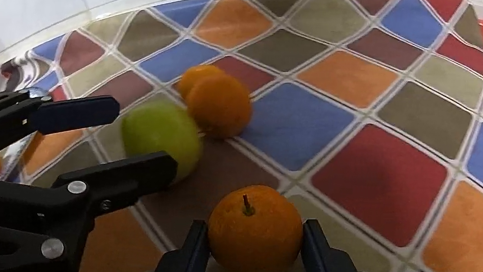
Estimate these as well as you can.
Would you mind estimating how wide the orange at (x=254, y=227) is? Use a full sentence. The width of the orange at (x=254, y=227) is 1.5 inches.
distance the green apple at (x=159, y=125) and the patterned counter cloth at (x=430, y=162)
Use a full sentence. The real-world distance between the green apple at (x=159, y=125) and the patterned counter cloth at (x=430, y=162) is approximately 6.5 inches.
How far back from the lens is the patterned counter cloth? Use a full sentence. The distance between the camera and the patterned counter cloth comes out to 6.1 inches.
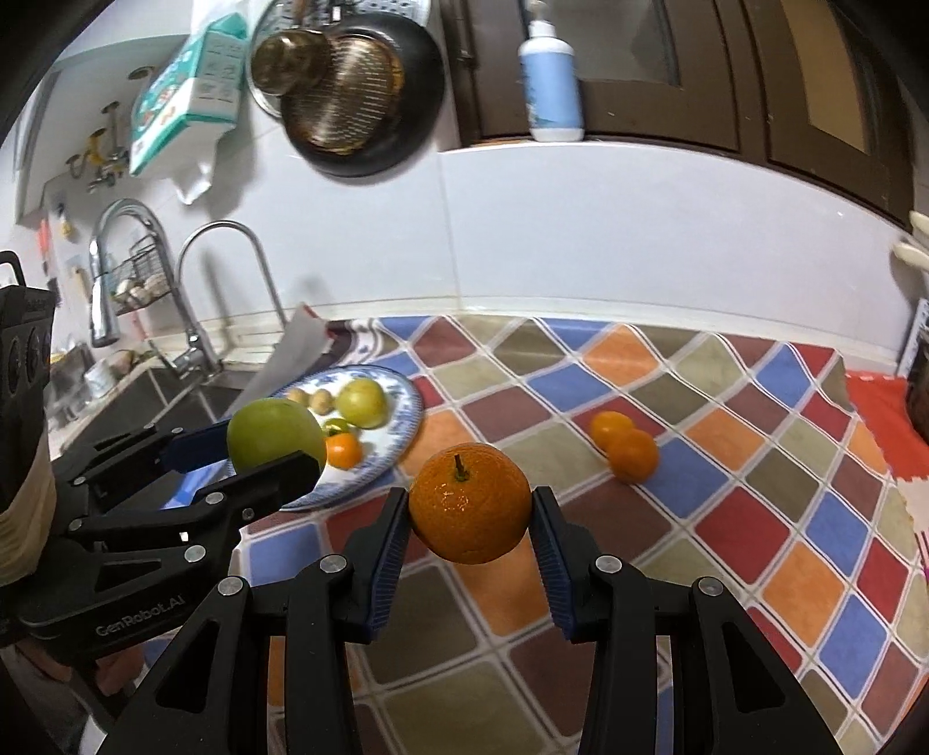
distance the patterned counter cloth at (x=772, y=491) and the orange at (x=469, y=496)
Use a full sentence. The real-world distance between the patterned counter cloth at (x=772, y=491) and the orange at (x=469, y=496) is approximately 11.0 inches.
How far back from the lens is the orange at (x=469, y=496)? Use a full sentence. The distance between the camera and the orange at (x=469, y=496) comes out to 4.0 inches.
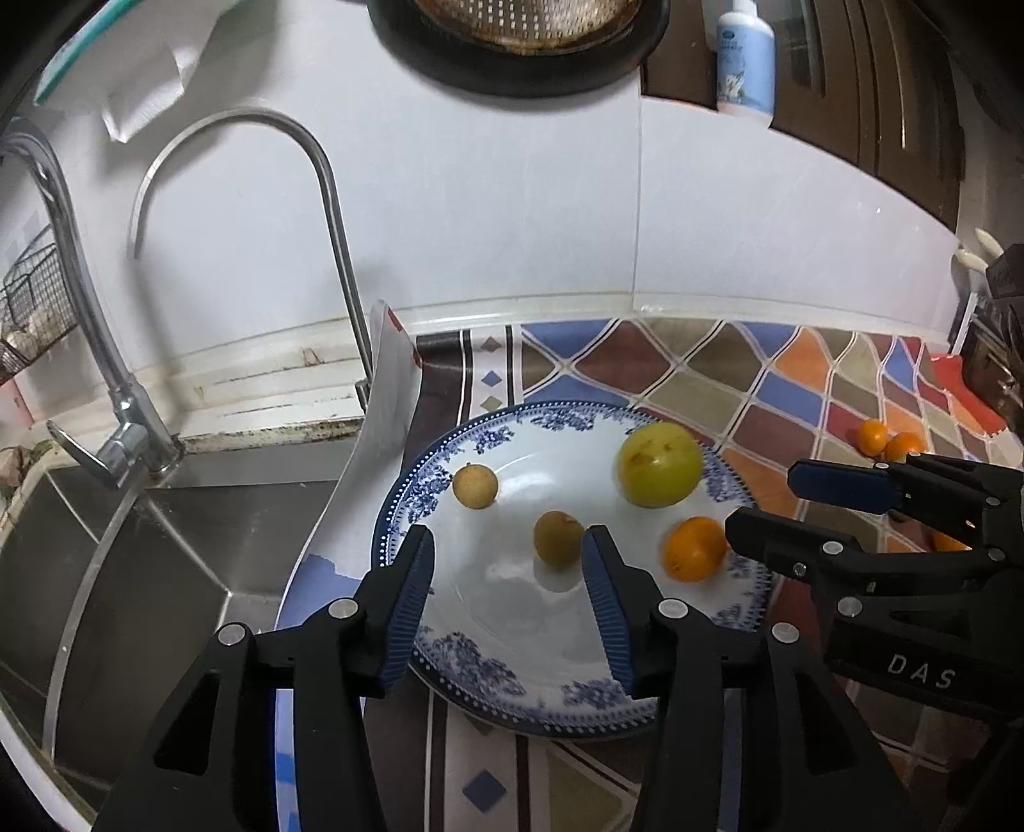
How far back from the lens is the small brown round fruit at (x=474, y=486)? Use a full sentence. The distance between the camera and the small brown round fruit at (x=474, y=486) comes out to 8.6 inches.
